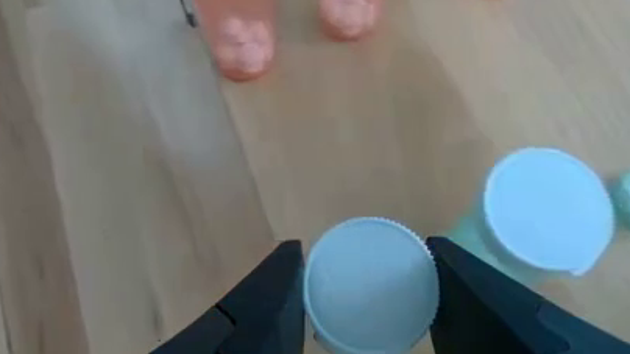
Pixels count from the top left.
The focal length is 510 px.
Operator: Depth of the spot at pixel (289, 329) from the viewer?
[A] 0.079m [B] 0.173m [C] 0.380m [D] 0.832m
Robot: A
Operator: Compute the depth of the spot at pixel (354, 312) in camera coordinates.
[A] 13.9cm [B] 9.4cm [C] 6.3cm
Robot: B
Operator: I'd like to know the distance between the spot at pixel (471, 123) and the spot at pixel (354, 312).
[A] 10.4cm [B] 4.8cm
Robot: A
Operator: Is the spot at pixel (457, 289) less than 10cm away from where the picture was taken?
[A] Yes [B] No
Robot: A
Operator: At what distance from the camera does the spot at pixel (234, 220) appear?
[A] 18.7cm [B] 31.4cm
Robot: B
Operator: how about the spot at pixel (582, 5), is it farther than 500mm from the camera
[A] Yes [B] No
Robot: B
